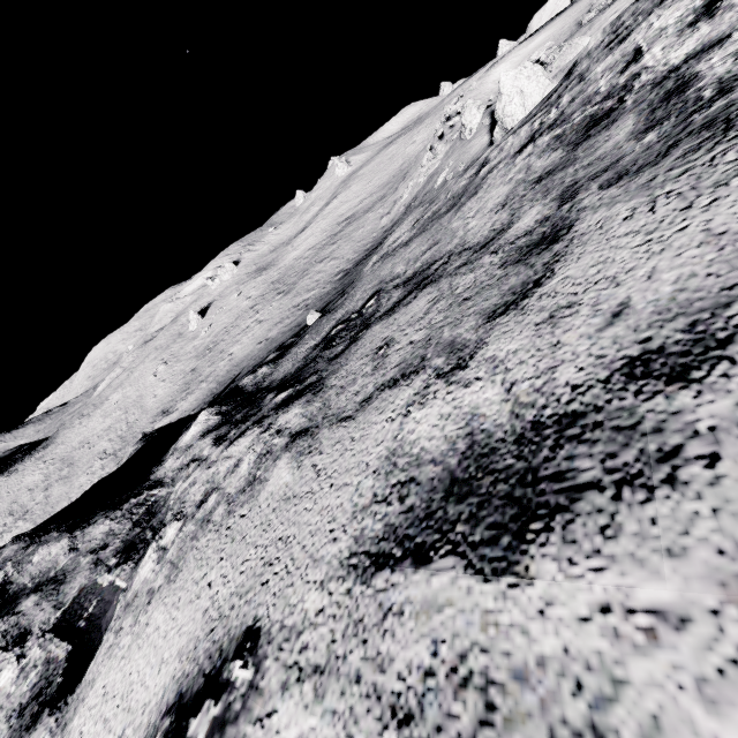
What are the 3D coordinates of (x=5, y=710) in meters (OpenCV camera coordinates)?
(-3.01, 2.83, 3.05)

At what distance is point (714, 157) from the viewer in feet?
5.83

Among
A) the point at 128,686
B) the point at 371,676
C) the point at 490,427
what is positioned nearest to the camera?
the point at 371,676

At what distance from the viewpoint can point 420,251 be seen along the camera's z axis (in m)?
4.73

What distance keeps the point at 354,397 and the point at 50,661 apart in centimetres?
360

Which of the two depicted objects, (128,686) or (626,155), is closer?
(128,686)

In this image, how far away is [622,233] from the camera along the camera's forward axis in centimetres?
187

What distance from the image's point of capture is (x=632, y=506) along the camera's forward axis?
3.25ft

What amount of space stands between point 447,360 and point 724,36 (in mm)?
3029

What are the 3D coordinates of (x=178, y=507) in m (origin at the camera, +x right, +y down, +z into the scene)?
(-1.84, 1.34, 3.56)

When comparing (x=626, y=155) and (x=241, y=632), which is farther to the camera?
(x=626, y=155)

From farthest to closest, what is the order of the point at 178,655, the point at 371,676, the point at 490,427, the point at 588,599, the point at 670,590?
the point at 178,655 > the point at 490,427 > the point at 371,676 > the point at 588,599 > the point at 670,590

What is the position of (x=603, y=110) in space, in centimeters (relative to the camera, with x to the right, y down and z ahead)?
(210, -232, 330)

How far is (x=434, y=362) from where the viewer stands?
232cm

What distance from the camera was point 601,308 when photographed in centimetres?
162

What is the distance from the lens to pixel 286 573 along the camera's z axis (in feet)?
5.99

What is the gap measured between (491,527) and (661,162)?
2.27 m

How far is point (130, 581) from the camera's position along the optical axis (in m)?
3.29

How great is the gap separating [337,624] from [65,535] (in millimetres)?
5041

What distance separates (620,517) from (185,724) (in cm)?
190

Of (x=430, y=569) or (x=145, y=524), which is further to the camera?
(x=145, y=524)

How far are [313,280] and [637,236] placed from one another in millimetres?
37378

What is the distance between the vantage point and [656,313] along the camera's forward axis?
1.39 metres
